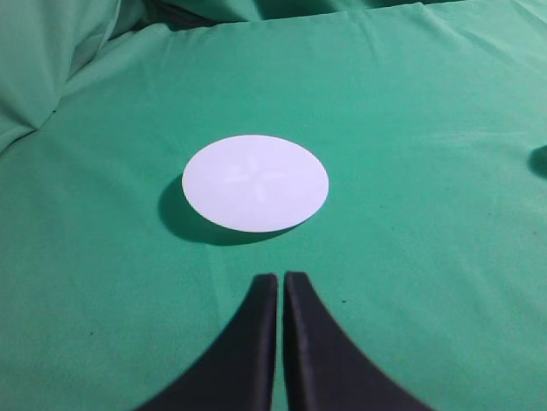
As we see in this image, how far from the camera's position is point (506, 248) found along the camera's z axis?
283 millimetres

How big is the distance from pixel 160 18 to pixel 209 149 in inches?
14.88

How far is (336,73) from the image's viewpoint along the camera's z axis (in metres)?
0.49

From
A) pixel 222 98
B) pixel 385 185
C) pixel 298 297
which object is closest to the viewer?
pixel 298 297

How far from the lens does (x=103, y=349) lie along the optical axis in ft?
0.83

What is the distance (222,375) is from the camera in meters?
0.07

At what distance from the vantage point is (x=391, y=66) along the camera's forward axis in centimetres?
49.6

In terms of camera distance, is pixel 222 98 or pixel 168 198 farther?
pixel 222 98

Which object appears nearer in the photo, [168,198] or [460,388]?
[460,388]

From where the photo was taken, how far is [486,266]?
0.900 ft

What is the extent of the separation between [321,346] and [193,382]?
25 mm

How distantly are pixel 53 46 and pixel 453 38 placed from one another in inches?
18.61

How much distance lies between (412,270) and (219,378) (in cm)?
22.8

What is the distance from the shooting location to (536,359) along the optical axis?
0.746 feet

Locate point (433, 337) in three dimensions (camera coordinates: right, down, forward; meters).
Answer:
(0.088, 0.072, 0.241)

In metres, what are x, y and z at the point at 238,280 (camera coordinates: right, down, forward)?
(-0.023, 0.049, 0.282)

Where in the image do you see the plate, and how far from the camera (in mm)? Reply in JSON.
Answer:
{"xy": [254, 184], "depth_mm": 346}

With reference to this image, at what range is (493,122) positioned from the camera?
39.0 cm
